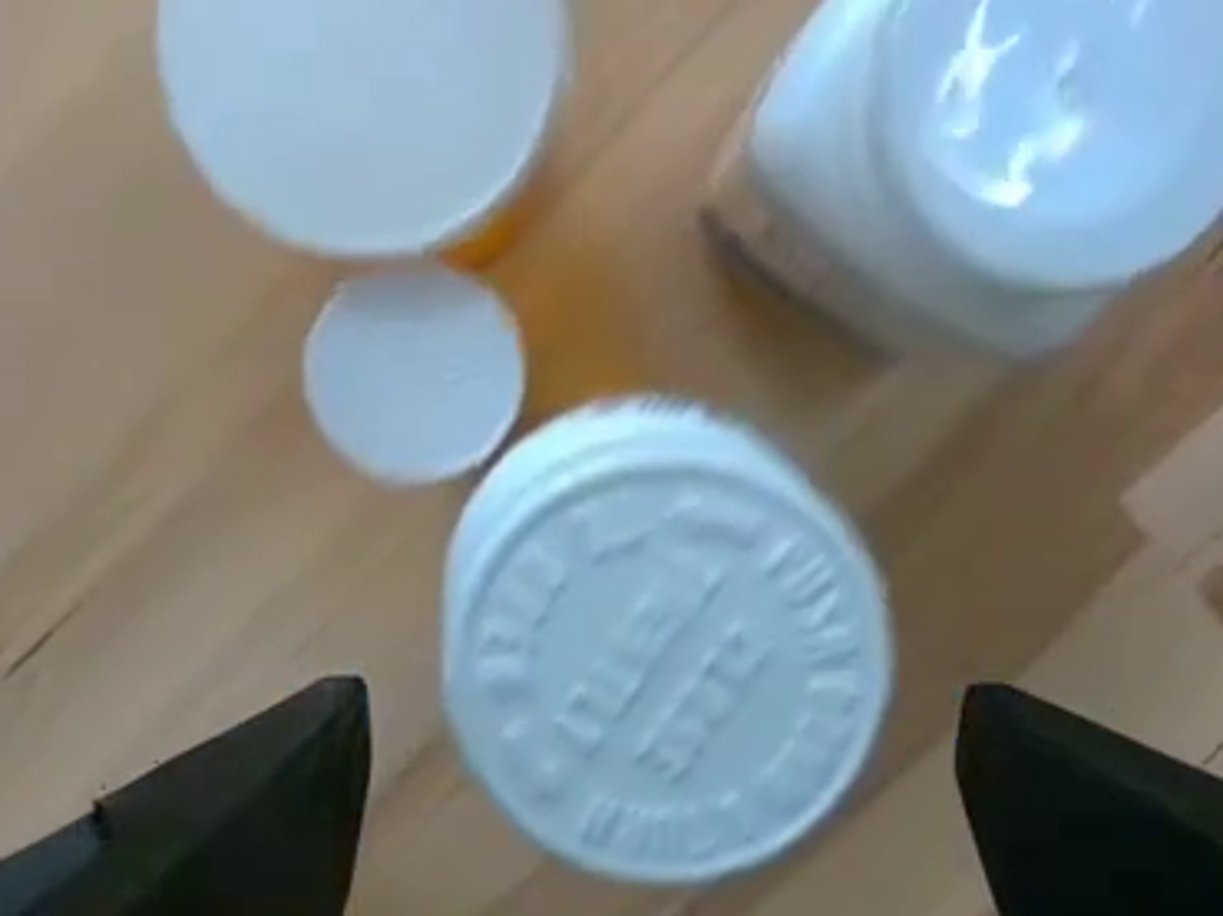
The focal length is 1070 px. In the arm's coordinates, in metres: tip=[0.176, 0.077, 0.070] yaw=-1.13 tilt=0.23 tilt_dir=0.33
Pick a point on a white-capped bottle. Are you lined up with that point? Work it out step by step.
White-capped bottle: pixel (662, 679)
Going straight down, the gripper lands at: (688, 734)
Error right in the image ≈ -0.003 m
Error up in the image ≈ 0.008 m
Image right, in the arm's axes = (cos(yaw), sin(yaw)) = (cos(-1.13), sin(-1.13)) = (0.427, -0.904)
Image up, in the arm's axes = (-sin(yaw), cos(yaw)) = (0.904, 0.427)
Move = error right × image right + error up × image up = -0.003 × (0.427, -0.904) + 0.008 × (0.904, 0.427) = (0.006, 0.006) m
New position = tip + move = (0.176, 0.077) + (0.006, 0.006) = (0.182, 0.083) m
Distance to move = √(0.006² + 0.006²) = 0.008 m
Lined up (within 0.02 m)? 0.008 < 0.02, so yes
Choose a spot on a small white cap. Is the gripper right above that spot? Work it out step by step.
Small white cap: pixel (408, 365)
Going straight down, the gripper lands at: (688, 734)
Error right in the image ≈ -0.032 m
Error up in the image ≈ 0.040 m
Image right, in the arm's axes = (cos(yaw), sin(yaw)) = (cos(-1.13), sin(-1.13)) = (0.427, -0.904)
Image up, in the arm's axes = (-sin(yaw), cos(yaw)) = (0.904, 0.427)
Move = error right × image right + error up × image up = -0.032 × (0.427, -0.904) + 0.040 × (0.904, 0.427) = (0.022, 0.046) m
New position = tip + move = (0.176, 0.077) + (0.022, 0.046) = (0.198, 0.123) m
Distance to move = √(0.022² + 0.046²) = 0.051 m
Lined up (within 0.02 m)? 0.051 ≥ 0.02, so no
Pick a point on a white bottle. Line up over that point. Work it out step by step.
White bottle: pixel (1029, 127)
Going straight down, the gripper lands at: (688, 734)
Error right in the image ≈ 0.036 m
Error up in the image ≈ 0.062 m
Image right, in the arm's axes = (cos(yaw), sin(yaw)) = (cos(-1.13), sin(-1.13)) = (0.427, -0.904)
Image up, in the arm's axes = (-sin(yaw), cos(yaw)) = (0.904, 0.427)
Move = error right × image right + error up × image up = 0.036 × (0.427, -0.904) + 0.062 × (0.904, 0.427) = (0.071, -0.006) m
New position = tip + move = (0.176, 0.077) + (0.071, -0.006) = (0.247, 0.071) m
Distance to move = √(0.071² + (-0.006)²) = 0.071 m
Already lined up (within 0.02 m)? 0.071 ≥ 0.02, so no
